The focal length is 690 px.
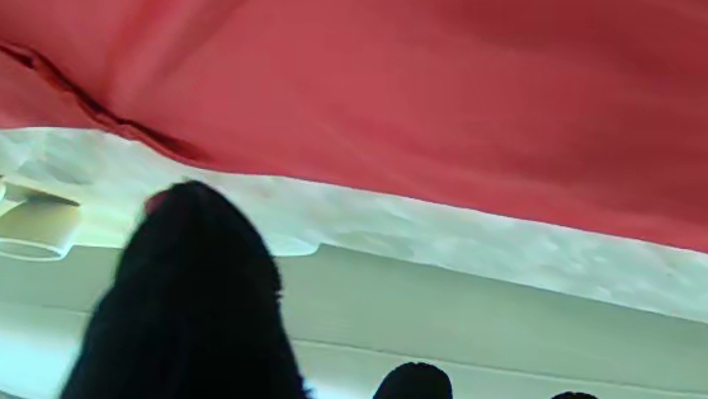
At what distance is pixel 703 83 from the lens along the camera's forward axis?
0.632ft

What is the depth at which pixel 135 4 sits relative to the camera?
294 mm

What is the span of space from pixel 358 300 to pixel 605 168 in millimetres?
234

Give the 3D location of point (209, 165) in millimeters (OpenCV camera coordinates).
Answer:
(-79, -17, 413)

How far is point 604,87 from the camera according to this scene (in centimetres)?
21.2

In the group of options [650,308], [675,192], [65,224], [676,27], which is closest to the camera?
[676,27]

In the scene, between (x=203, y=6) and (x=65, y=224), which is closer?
(x=203, y=6)

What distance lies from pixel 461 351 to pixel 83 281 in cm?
35.5

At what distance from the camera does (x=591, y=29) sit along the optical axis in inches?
7.71

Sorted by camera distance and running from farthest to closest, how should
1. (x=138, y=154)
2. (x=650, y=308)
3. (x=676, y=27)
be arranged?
1. (x=138, y=154)
2. (x=650, y=308)
3. (x=676, y=27)

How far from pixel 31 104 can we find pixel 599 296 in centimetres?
34.7

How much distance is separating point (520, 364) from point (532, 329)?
0.02 meters

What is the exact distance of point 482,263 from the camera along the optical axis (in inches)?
14.72

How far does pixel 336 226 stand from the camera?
413 millimetres

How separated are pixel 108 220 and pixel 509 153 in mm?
454

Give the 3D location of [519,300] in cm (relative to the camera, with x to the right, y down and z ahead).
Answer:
(9.7, 5.9, 39.2)

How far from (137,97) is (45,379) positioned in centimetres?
29.3

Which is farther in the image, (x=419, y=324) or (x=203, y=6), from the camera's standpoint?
(x=419, y=324)

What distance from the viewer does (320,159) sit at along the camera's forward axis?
34.1 cm

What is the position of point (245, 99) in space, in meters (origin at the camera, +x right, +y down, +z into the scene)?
(-0.046, -0.042, 0.322)

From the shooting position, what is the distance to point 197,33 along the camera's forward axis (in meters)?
0.29

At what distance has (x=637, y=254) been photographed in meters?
0.29

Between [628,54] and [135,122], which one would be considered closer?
[628,54]
